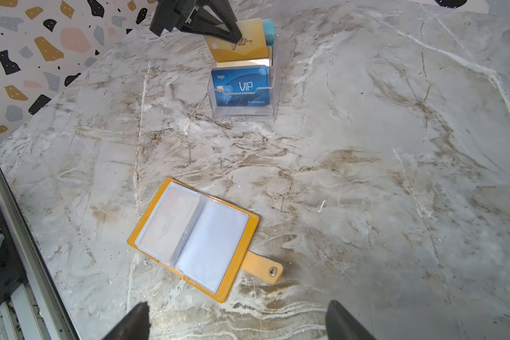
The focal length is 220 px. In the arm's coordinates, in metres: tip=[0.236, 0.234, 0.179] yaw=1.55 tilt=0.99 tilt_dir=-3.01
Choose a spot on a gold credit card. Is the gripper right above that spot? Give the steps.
Gold credit card: pixel (249, 49)
Spot straight below the gripper: (270, 315)
Gap right in the image ~ 0.003 m
Gap up in the image ~ 0.314 m
Image right, in the arm's axes = (cos(yaw), sin(yaw)) = (cos(1.55), sin(1.55)) = (0.021, 1.000)
Image up, in the arm's axes = (-sin(yaw), cos(yaw)) = (-1.000, 0.021)
Move = gap right * image right + gap up * image up = 0.003 * (0.021, 1.000) + 0.314 * (-1.000, 0.021) = (-0.314, 0.010) m
Goal = tip + move = (0.236, 0.234) + (-0.314, 0.010) = (-0.078, 0.244) m
Distance to move = sqrt((-0.314)**2 + 0.010**2) = 0.314 m
Lined up (within 0.02 m)? 0.314 >= 0.02, so no
